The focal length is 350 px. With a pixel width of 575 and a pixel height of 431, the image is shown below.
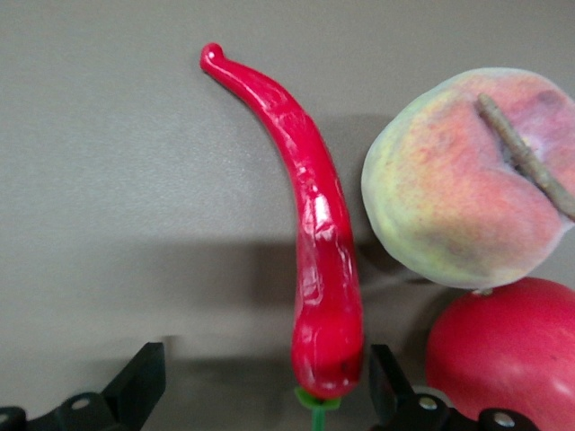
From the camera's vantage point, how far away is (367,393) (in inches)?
6.52

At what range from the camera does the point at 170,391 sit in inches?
6.02

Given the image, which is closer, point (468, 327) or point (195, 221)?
point (468, 327)

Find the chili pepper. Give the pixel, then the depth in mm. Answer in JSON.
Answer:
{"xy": [317, 243], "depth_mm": 139}

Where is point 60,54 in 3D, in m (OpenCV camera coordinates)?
(-0.099, -0.071, 0.149)

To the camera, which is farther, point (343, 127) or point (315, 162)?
point (343, 127)

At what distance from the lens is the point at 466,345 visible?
5.13 inches

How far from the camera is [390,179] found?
11.9cm

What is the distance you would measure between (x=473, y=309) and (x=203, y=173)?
0.125 metres

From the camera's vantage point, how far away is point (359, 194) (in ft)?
0.549

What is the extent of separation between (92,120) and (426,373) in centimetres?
18.2

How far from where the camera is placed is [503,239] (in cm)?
10.7

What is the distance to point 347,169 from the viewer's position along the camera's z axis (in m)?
0.166

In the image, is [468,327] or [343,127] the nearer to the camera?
[468,327]

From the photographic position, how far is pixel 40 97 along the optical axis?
148 mm

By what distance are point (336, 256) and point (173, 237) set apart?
0.236 ft

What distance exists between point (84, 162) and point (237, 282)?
0.277 feet

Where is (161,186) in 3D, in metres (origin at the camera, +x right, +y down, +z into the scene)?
(-0.057, -0.015, 0.154)
